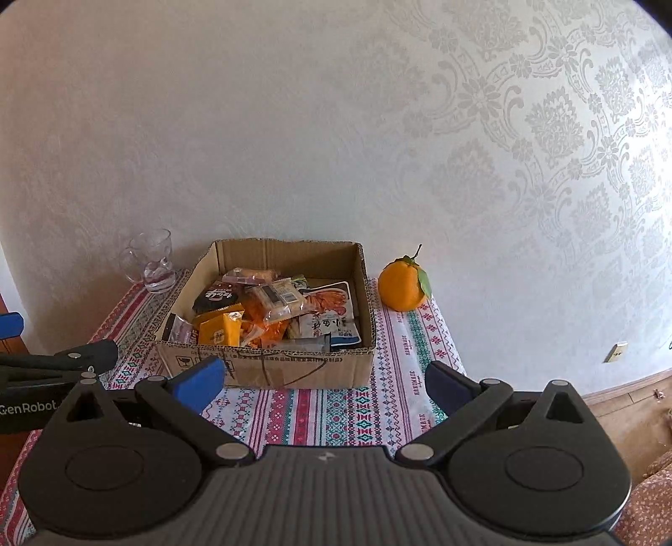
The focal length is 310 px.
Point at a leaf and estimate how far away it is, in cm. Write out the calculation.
Pixel: (423, 277)
Edge pixels: (420, 268), (429, 299)
Size in the image = √((429 − 420)² + (299 − 268)²) = 32 px
True size ≈ 5.0 cm
Distance from the camera = focal length × true size ÷ size in the image = 310 × 5.0 ÷ 32 = 48.4 cm
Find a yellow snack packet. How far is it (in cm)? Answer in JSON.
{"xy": [222, 329], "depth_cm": 34.0}
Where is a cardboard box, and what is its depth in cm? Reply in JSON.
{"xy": [325, 262], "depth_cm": 52.7}
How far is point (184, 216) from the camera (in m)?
0.501
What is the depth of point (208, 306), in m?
0.418
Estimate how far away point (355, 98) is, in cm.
40.6
